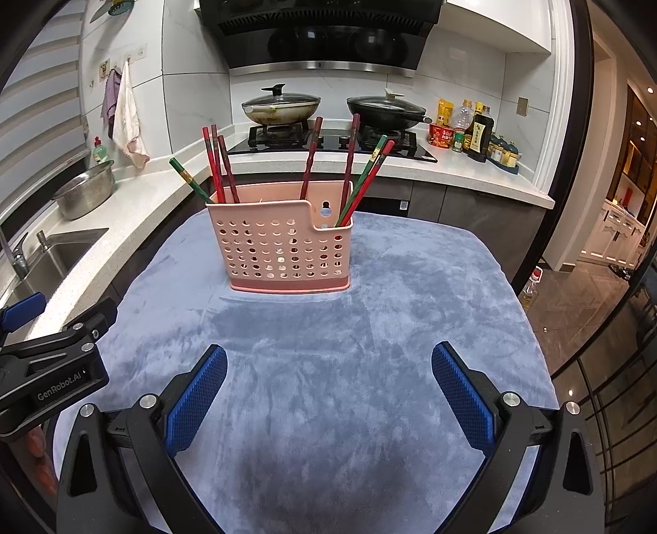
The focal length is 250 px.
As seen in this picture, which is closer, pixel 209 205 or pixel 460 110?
pixel 209 205

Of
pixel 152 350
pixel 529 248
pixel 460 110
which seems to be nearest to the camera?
pixel 152 350

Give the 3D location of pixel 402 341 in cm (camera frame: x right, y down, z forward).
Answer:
(9.0, 8.1, 30.3)

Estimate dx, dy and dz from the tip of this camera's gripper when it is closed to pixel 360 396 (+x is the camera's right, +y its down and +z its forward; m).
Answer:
(0.032, 0.093, 0.124)

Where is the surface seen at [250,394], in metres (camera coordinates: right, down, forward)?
(-0.088, 0.132, 0.252)

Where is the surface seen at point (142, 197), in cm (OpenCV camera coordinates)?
(-53.1, -22.2, 55.2)

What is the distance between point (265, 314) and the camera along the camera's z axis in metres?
0.340

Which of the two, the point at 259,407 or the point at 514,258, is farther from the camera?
the point at 514,258

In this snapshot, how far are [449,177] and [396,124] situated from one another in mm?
309

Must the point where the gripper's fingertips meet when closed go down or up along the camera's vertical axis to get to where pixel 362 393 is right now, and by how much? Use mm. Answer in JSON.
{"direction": "down", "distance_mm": 91}

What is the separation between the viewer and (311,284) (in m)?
0.367

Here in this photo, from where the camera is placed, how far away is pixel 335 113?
109.6 cm

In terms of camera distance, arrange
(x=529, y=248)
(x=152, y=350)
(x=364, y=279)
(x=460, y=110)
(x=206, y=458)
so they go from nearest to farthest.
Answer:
1. (x=206, y=458)
2. (x=152, y=350)
3. (x=364, y=279)
4. (x=529, y=248)
5. (x=460, y=110)

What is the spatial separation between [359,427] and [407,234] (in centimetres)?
38.1

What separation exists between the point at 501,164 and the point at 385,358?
1.146 metres

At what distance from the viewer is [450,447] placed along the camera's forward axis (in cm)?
20.0

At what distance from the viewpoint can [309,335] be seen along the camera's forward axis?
12.37 inches

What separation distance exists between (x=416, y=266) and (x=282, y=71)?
1184 millimetres

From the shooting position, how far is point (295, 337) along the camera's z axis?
0.311 meters

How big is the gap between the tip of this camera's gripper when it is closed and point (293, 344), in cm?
18.5

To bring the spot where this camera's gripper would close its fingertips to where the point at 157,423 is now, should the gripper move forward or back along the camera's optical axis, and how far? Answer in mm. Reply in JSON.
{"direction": "back", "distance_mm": 75}

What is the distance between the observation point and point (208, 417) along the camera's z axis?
22.6cm

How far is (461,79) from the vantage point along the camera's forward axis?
0.888 meters

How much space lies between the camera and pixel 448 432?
213mm

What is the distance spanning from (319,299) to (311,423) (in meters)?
0.177

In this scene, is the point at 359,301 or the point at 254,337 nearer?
the point at 254,337

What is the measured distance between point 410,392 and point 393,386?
0.84 inches
